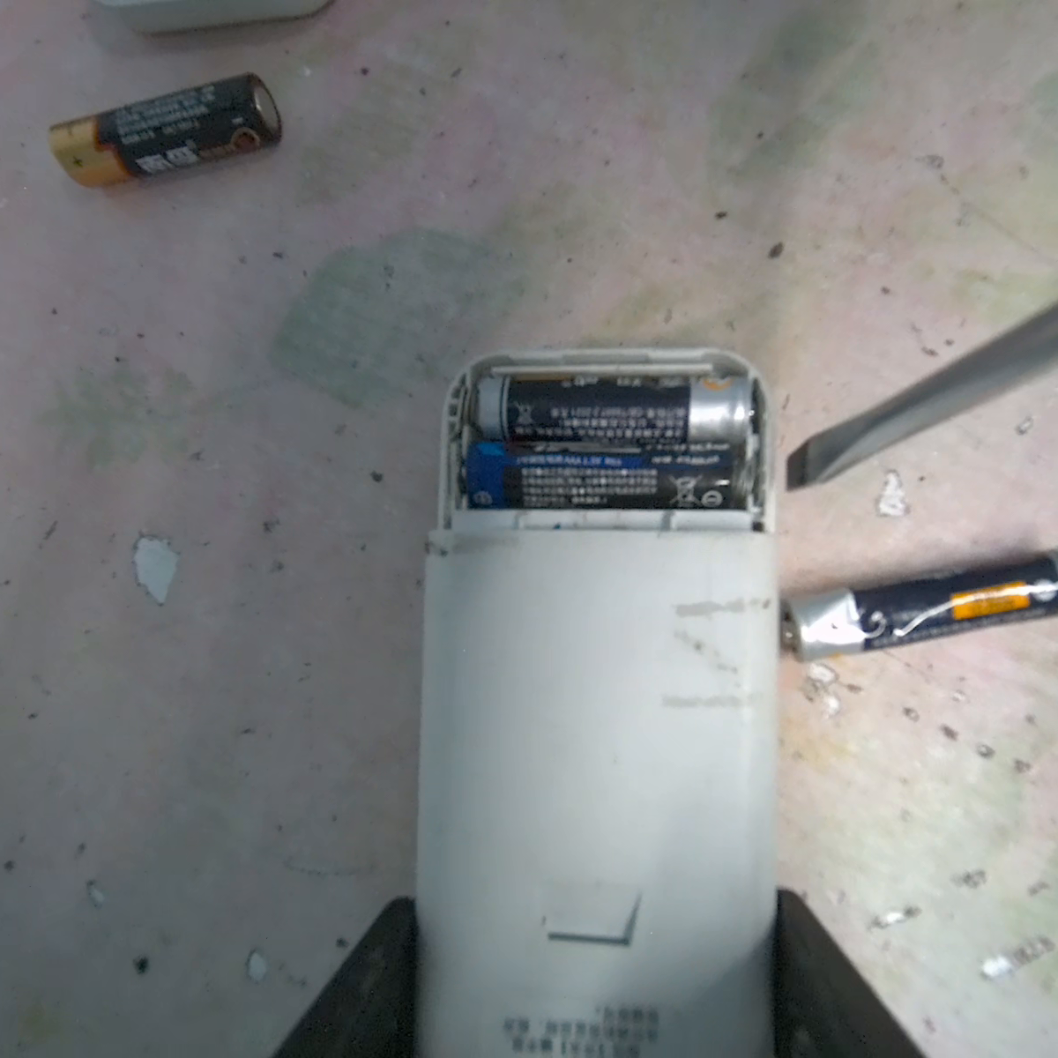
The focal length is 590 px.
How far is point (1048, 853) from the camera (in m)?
0.093
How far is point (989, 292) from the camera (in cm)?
9.9
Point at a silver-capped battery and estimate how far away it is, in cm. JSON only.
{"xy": [942, 605], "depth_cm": 8.9}
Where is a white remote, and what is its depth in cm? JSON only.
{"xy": [593, 733], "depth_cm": 8.4}
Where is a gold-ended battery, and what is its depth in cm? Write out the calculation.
Position in the image: (166, 130)
Edge pixels: (58, 163), (276, 106)
Size in pixels = √((276 - 58)² + (163 - 106)²) = 225 px
Real size ≈ 4.5 cm
Distance from the camera = focal length · real size / size in pixels = 590 · 4.5 / 225 = 11.8 cm
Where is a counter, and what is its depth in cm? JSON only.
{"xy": [38, 642], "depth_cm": 12.1}
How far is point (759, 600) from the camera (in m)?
0.086
